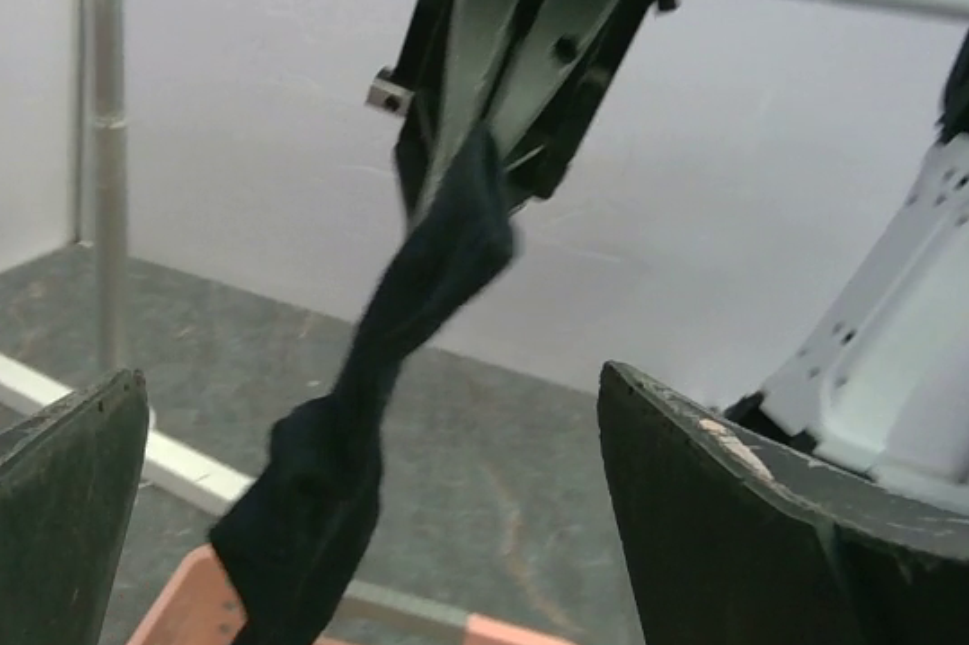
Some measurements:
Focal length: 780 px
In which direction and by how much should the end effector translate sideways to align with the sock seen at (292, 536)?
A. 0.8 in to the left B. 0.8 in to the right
A
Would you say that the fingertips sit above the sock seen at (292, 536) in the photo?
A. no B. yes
B
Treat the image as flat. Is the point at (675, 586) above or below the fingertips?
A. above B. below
B
